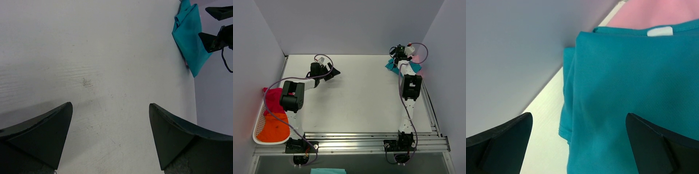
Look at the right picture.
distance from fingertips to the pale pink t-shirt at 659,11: 6.1 in
